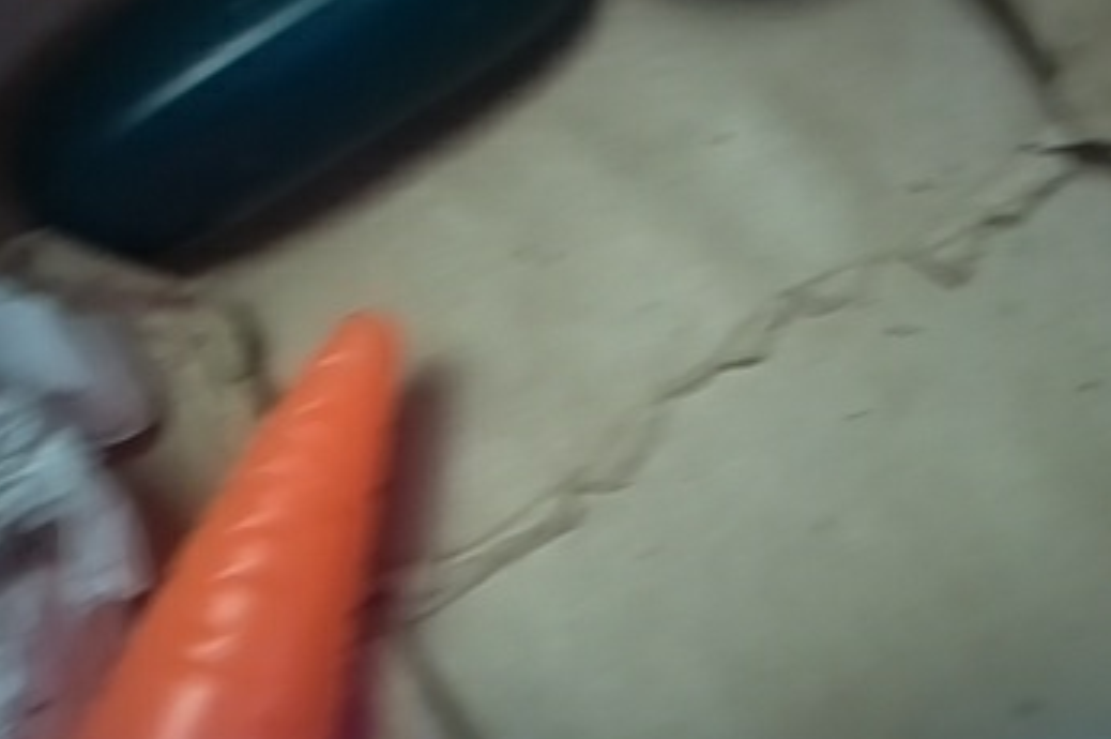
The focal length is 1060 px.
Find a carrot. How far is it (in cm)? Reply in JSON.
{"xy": [219, 711], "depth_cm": 10.1}
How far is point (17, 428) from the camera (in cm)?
9.8
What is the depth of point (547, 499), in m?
0.12
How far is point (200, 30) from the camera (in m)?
0.11
